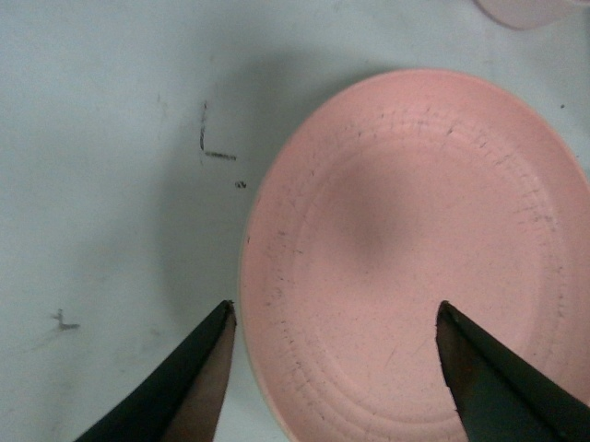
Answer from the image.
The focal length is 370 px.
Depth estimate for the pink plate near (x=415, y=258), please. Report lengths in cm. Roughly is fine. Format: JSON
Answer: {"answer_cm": 21}
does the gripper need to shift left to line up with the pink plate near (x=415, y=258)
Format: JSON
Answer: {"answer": false}
